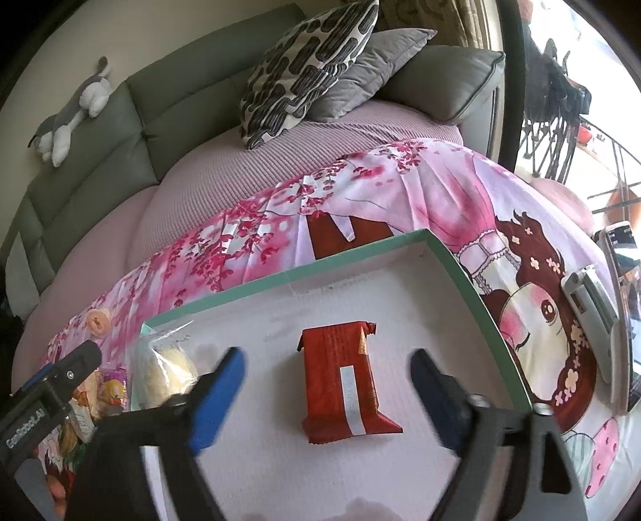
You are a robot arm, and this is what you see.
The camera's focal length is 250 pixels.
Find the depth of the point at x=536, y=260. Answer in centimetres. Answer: 17.1cm
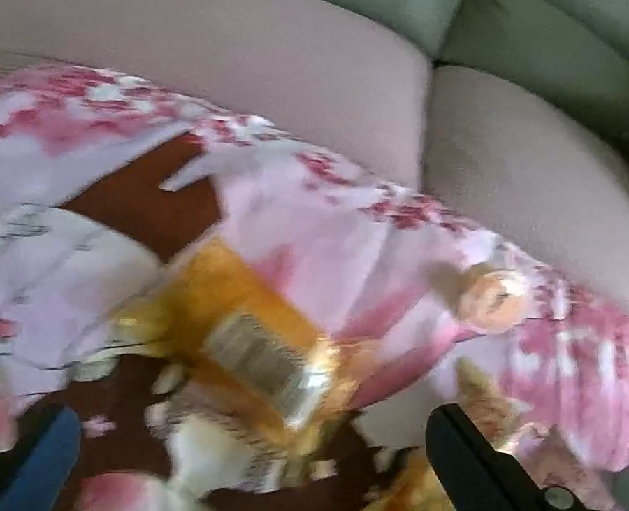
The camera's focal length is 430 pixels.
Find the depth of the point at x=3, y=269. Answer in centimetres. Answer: 17.4cm
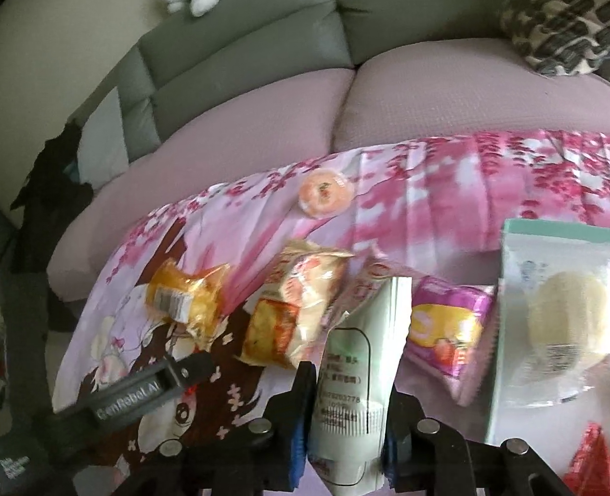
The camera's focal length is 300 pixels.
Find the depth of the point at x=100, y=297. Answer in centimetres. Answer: 38.9cm
